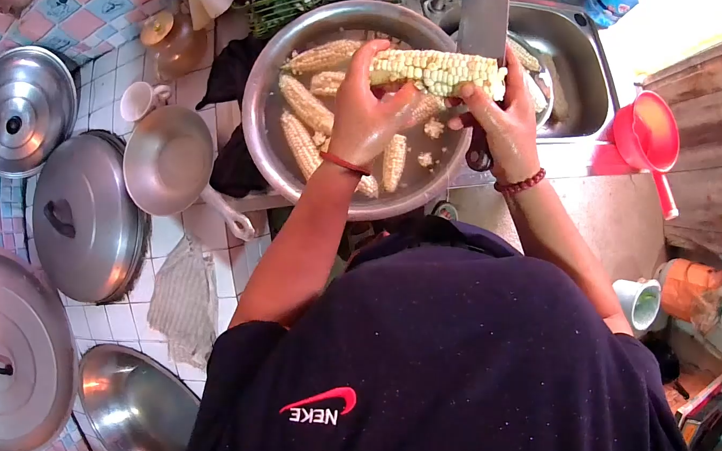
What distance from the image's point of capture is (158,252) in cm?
62.2

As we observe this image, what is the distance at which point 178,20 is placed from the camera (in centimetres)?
49.5

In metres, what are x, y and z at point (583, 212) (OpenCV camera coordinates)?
(1.092, -0.071, 1.351)

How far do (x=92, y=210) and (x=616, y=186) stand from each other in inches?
82.23

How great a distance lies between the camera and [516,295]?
194 mm

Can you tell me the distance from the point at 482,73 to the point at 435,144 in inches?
10.35

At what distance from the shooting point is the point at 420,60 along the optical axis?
0.992 ft

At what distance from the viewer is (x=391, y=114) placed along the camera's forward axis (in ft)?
1.036

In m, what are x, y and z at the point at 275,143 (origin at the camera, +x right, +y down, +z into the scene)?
(-0.143, -0.139, 0.531)

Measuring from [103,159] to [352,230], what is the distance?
3.169 ft

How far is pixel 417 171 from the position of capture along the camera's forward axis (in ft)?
1.772

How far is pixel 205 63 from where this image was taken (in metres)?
0.617

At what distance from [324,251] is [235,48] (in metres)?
0.529

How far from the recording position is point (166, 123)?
1.821ft

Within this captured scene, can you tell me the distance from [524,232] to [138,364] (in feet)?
3.309

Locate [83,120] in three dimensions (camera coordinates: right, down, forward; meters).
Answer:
(-0.719, -0.283, 0.603)

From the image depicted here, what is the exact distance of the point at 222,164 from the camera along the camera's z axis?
2.013ft

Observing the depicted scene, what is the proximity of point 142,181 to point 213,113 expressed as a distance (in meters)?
0.203
